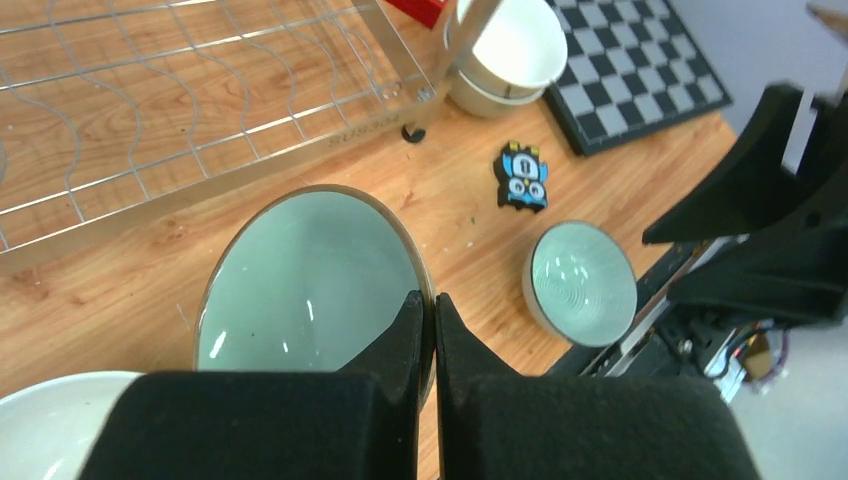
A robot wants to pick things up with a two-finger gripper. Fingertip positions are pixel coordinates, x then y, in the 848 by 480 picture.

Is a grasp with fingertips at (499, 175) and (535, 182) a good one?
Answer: No

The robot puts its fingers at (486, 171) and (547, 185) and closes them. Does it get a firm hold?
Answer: Yes

